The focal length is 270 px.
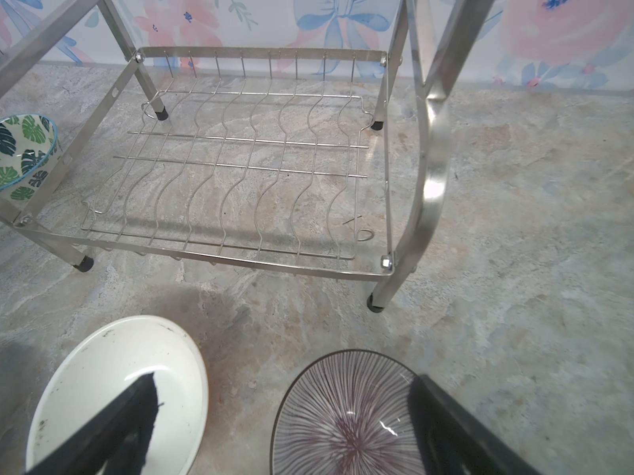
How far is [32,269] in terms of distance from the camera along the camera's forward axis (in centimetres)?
25.7

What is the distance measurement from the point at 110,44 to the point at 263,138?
36.9cm

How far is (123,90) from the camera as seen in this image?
0.402 meters

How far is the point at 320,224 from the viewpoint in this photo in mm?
298

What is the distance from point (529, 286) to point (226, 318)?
0.285m

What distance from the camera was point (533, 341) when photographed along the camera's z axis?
0.253 m

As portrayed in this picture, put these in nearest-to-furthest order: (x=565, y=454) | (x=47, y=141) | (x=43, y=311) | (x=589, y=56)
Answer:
1. (x=565, y=454)
2. (x=43, y=311)
3. (x=47, y=141)
4. (x=589, y=56)

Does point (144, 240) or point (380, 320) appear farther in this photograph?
point (144, 240)

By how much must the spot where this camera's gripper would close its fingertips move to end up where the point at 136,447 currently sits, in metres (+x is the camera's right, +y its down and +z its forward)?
(-0.034, 0.002, -0.028)

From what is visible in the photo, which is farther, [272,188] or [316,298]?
[272,188]

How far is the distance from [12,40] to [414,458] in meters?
0.867

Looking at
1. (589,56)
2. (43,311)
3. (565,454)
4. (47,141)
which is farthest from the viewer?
(589,56)

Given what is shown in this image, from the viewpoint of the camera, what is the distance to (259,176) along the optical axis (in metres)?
0.326

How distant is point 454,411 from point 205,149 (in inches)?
14.27

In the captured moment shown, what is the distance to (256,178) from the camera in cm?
32.4

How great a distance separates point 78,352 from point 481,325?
0.328 m

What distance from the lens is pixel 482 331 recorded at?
0.253 m

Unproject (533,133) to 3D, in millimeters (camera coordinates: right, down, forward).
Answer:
(265, -121, 371)

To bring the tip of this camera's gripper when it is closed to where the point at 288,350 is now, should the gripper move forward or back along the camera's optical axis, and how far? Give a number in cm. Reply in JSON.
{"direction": "forward", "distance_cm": 14.3}

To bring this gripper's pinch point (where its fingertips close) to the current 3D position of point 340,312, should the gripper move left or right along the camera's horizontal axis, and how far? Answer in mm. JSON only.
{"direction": "right", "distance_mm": 33}

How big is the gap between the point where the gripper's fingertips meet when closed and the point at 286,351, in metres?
0.150

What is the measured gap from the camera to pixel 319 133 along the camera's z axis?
364 millimetres

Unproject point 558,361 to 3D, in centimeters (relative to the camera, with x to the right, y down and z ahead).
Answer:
(19.4, 9.5, 24.6)

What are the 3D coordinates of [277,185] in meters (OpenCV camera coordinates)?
(-0.050, -0.060, 0.321)

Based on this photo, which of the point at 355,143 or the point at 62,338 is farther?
the point at 355,143

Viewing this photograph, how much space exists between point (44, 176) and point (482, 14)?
41.2 centimetres

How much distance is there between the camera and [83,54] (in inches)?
17.90
